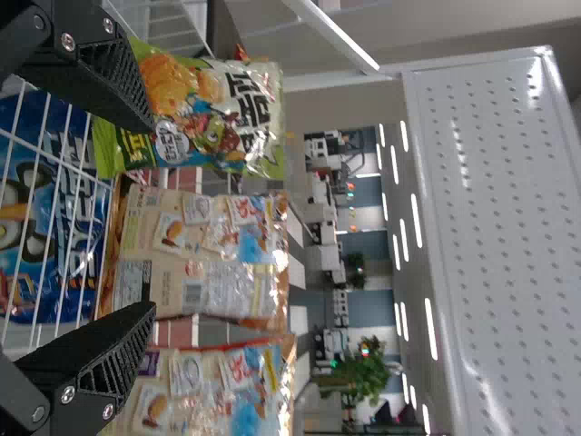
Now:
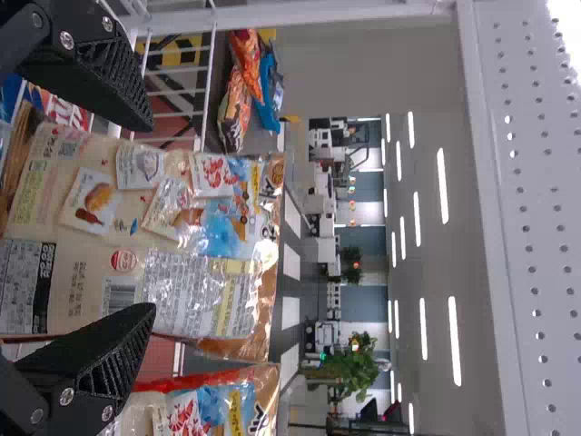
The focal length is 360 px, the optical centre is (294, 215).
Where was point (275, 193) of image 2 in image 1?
[282, 218]
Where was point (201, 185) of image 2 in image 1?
[236, 217]
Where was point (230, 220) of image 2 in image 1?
[255, 238]
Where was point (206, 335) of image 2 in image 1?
[245, 315]
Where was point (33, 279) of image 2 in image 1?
[139, 284]
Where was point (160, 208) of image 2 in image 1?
[212, 234]
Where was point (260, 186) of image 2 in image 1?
[273, 214]
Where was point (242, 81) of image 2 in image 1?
hidden
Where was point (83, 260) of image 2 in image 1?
[168, 270]
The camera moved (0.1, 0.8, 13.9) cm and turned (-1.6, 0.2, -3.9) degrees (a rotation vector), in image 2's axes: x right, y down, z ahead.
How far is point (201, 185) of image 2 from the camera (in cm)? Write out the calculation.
Match in image 1: (236, 217)
Lens distortion: small
Without the rotation = (236, 217) rotated by (1.6, -0.2, 3.9) degrees = (235, 203)
Disparity in x = 235 - 201 = 34 px
Pixels from centre = 235 - 294 = -59 px
Depth = (focal length * move right - pixels from centre * move ahead) / disparity = (360 * 0.1 - (-59) * 13.9) / 34 = (36 - (-820.1)) / 34 = 856.1 / 34 = 25.2 cm
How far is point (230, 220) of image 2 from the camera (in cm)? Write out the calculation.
Match in image 1: (255, 238)
Lens distortion: small
Without the rotation = (255, 238) rotated by (1.6, -0.2, 3.9) degrees = (253, 225)
Disparity in x = 253 - 230 = 23 px
Pixels from centre = 253 - 294 = -41 px
Depth = (focal length * move right - pixels from centre * move ahead) / disparity = (360 * 0.1 - (-41) * 13.9) / 23 = (36 - (-569.9)) / 23 = 605.9 / 23 = 26.3 cm
